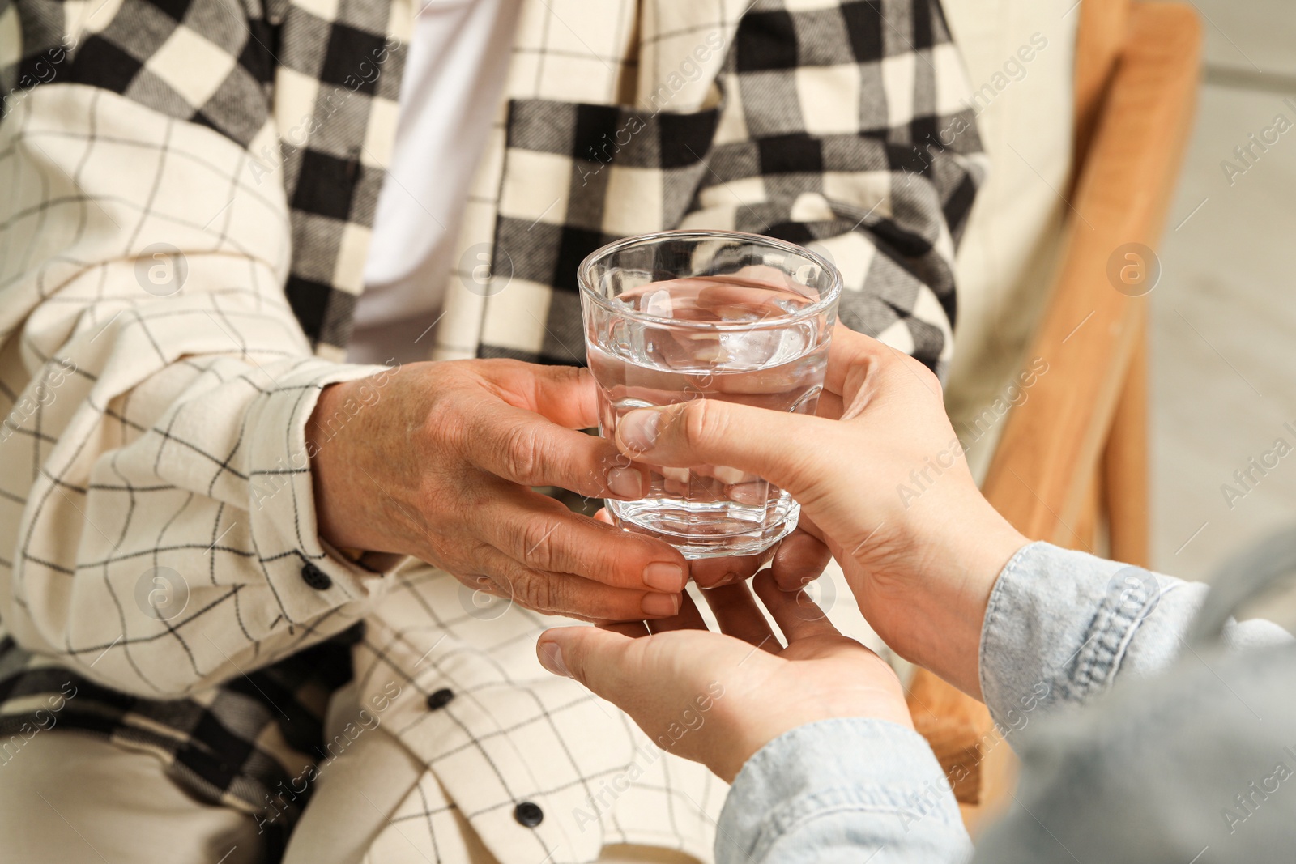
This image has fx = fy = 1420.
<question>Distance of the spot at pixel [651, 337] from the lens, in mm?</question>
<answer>The spot at pixel [651, 337] lies at roughly 401 millimetres from the camera.</answer>
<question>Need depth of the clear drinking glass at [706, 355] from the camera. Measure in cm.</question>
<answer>The range from the camera to the clear drinking glass at [706, 355] is 40.1 centimetres.</answer>
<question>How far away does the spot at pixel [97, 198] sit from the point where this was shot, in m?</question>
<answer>Along the camera's viewing axis, the spot at pixel [97, 198] is 0.558 metres out.</answer>
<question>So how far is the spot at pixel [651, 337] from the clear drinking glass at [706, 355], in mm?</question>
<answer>The real-world distance between the spot at pixel [651, 337] and the clear drinking glass at [706, 355] is approximately 16 millimetres.</answer>
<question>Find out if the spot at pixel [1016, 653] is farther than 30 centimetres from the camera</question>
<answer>yes</answer>
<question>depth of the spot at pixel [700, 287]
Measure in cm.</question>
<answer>The camera is separated from the spot at pixel [700, 287] by 44.7 centimetres.</answer>
